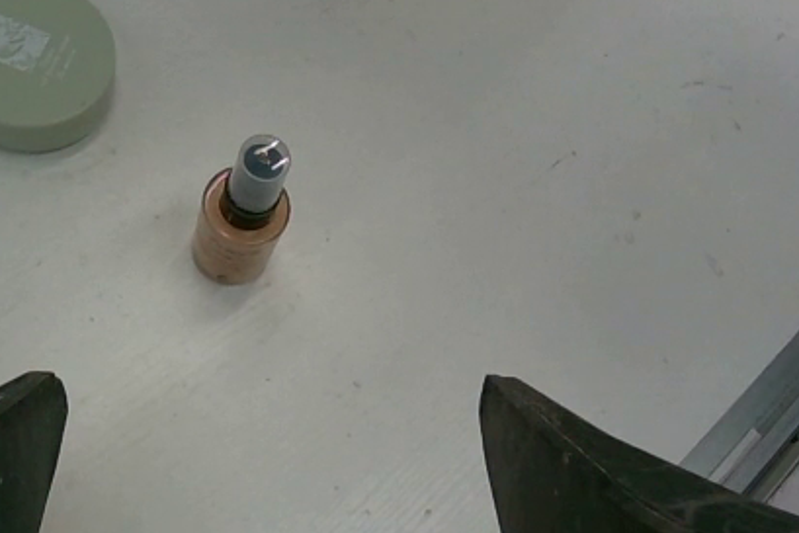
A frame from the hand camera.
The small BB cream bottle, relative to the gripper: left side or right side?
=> Left
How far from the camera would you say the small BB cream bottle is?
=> Approx. 0.303 metres
